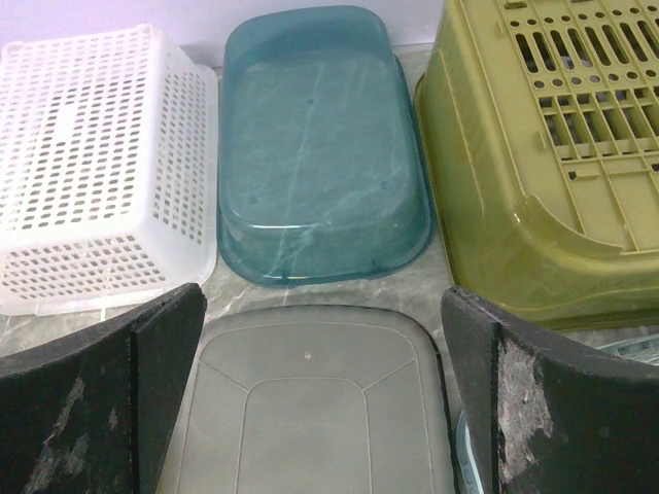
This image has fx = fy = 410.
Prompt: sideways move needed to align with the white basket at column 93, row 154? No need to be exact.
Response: 25 cm left

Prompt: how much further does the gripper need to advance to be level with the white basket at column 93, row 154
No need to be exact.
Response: 25 cm

